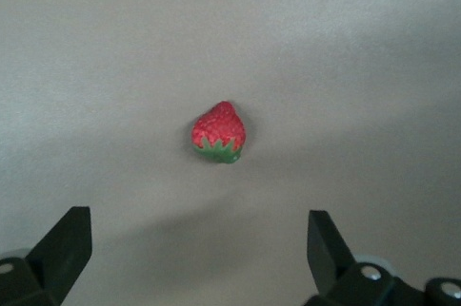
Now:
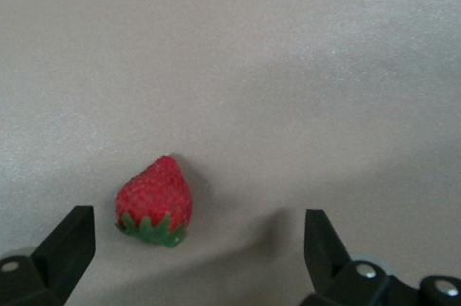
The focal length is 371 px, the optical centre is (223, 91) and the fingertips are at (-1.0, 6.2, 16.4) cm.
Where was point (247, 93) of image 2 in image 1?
[283, 59]
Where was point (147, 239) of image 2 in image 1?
[217, 155]
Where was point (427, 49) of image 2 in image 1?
[417, 34]
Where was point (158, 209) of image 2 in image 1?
[226, 135]
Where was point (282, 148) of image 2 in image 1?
[308, 100]
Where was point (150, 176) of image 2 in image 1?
[218, 113]
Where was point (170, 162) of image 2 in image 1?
[229, 106]
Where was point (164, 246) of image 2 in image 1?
[225, 163]
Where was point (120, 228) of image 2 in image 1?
[197, 147]
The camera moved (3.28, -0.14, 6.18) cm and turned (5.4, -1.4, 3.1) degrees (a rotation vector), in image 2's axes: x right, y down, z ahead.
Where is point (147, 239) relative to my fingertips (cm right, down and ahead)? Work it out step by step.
Match in image 1: (217, 155)
Lens distortion: small
Corrected for the turn = (217, 155) rotated by (-5.4, 1.4, -3.1) degrees = (231, 192)
Parallax in x = 231 − 147 = 84 px
Pixels from centre = 231 − 223 = 8 px
Depth = (focal length × move right − pixels from centre × move ahead) / parallax = (371 × 3.28 − 8 × 6.18) / 84 = (1216.88 − 49.44) / 84 = 1167.44 / 84 = 13.9 cm
Right of the camera = (x − centre x) × depth / focal length = (147 − 223) × 13.9 / 371 = -2.8 cm
Down from the camera = (y − centre y) × depth / focal length = (239 − 91) × 13.9 / 371 = 5.5 cm
Offset = (right, down, depth) − fingertips = (-2.8, 5.5, 13.9) − (-1.0, 6.2, 16.4) = (-1.8, -0.7, -2.5) cm
Between the fingers? yes
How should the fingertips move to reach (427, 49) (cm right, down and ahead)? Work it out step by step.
Match in image 1: (417, 34)
Lens distortion: small
Corrected for the turn = (417, 34) rotated by (-5.4, 1.4, -3.1) degrees = (424, 58)
Parallax in y = 58 − 49 = 9 px, too small to triangulate
Estimated depth ≈ 17.2 cm
Right of the camera ≈ 9.6 cm
Down from the camera ≈ -2.0 cm
Offset = (right, down, depth) − fingertips = (9.6, -2.0, 17.2) − (-1.0, 6.2, 16.4) = (10.6, -8.2, 0.8) cm
Between the fingers? no
